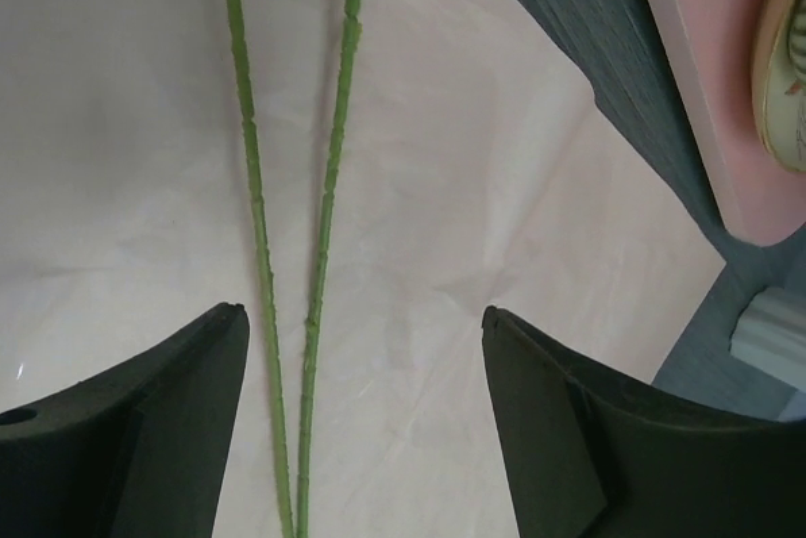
To tow the paper at (96, 221) toward the nearer side edge of the picture, do you pull it right? Answer in JSON. -> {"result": "no"}
If the paper at (96, 221) were pushed directly toward the centre of the photo, which way would it move in the image, left or right? Answer in JSON. -> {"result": "right"}
